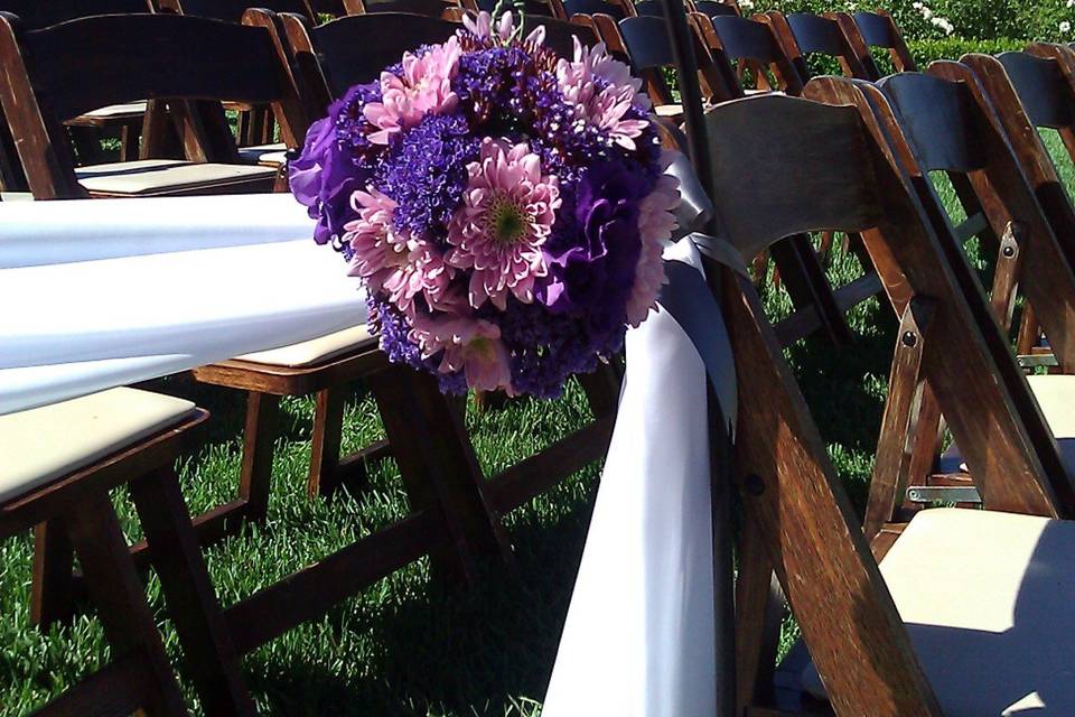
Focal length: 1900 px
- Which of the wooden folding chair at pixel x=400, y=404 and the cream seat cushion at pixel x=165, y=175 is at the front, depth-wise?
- The wooden folding chair.
